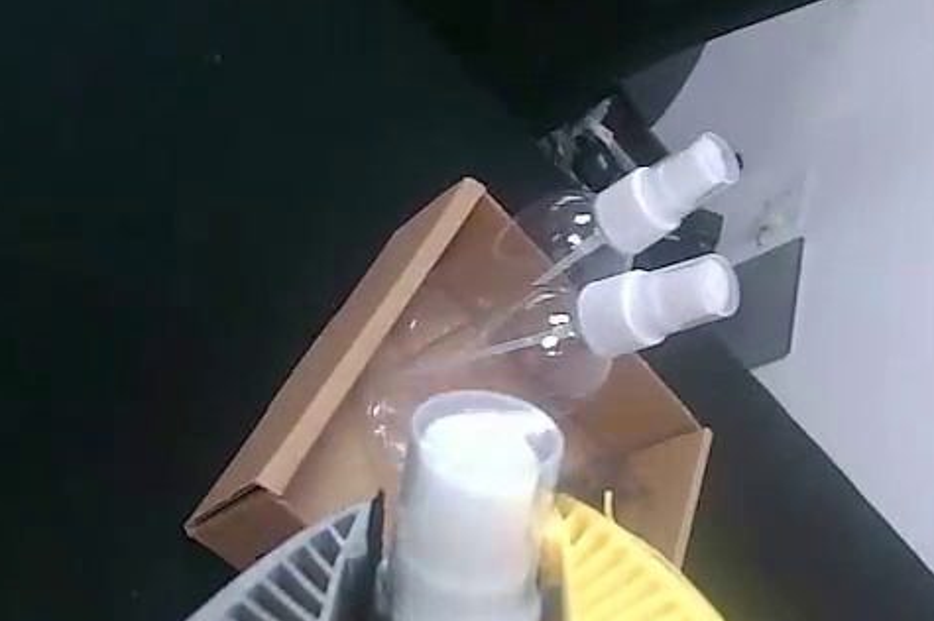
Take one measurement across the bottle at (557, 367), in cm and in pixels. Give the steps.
Physical size: about 3.8 cm
Endpoints: (525, 299), (576, 405)
Apparent size = sqrt((576 - 525)^2 + (405 - 299)^2) = 118 px
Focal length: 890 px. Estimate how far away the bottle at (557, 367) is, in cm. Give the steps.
Depth = focal length * physical size / apparent size = 890 * 3.8 / 118 = 28.7 cm
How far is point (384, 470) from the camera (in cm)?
32.2
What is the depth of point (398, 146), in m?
0.384
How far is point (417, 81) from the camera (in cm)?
40.6
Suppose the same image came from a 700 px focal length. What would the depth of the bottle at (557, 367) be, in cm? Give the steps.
Depth = focal length * physical size / apparent size = 700 * 3.8 / 118 = 22.5 cm
